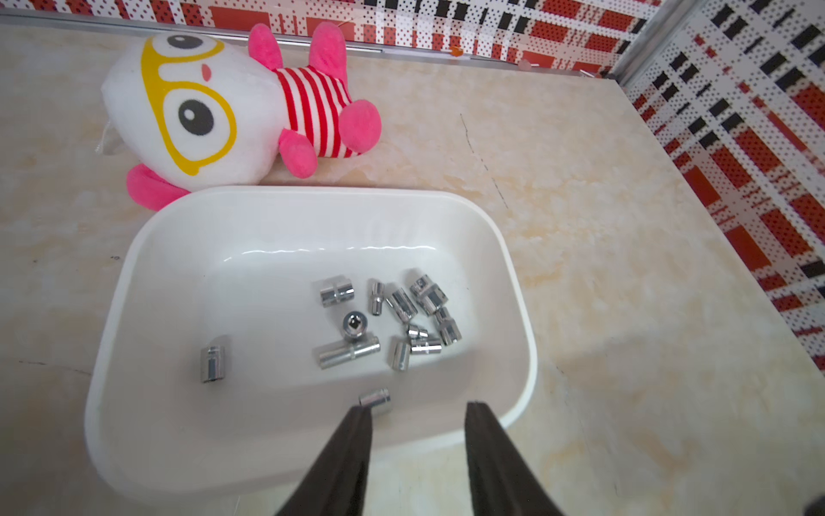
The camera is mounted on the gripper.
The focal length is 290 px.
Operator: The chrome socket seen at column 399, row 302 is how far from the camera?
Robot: ~24.4 cm
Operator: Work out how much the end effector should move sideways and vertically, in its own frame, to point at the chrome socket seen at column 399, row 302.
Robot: left by 1.4 cm; down by 5.5 cm
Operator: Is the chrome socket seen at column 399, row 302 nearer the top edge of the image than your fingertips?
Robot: yes
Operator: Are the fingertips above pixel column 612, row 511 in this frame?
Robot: yes
